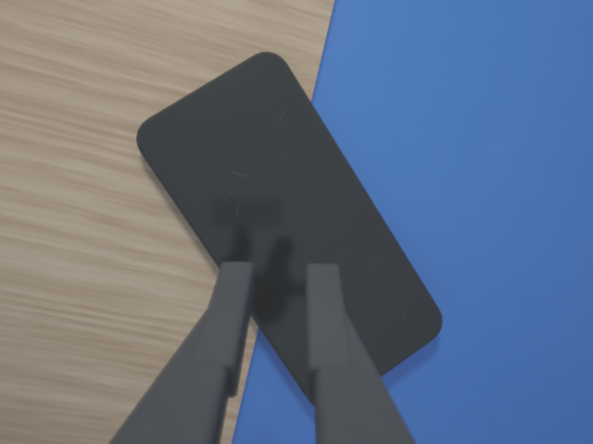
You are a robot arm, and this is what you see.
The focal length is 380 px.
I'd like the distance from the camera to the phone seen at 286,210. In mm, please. Roughly 170 millimeters
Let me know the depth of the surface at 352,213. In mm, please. Roughly 174 millimeters
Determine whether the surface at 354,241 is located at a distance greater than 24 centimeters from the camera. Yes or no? No
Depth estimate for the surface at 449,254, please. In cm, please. Roughly 19.3 centimeters
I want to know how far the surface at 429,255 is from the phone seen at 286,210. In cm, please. Roughly 7.8 centimeters
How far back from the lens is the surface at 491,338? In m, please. Roughly 0.197 meters
